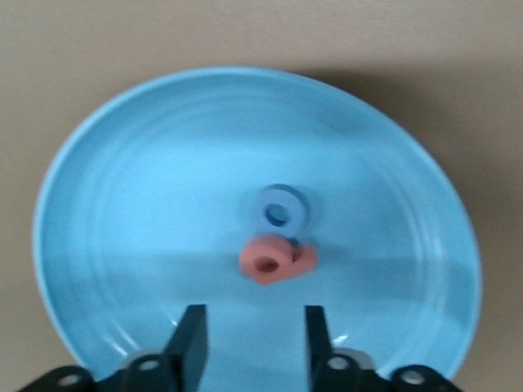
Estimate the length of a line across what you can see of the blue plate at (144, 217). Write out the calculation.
Real size ~ 18.9 cm
Edges: (46, 304), (449, 184)
Apparent size = sqrt((449 - 46)**2 + (304 - 184)**2) = 420 px
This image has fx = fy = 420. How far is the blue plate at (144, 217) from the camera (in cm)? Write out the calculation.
Depth = focal length * real size / apparent size = 420 * 18.9 / 420 = 18.9 cm
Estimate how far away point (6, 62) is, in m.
0.193
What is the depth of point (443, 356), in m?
0.187
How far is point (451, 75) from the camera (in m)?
0.170
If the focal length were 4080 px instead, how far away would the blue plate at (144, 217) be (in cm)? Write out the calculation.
Depth = focal length * real size / apparent size = 4080 * 18.9 / 420 = 183.6 cm
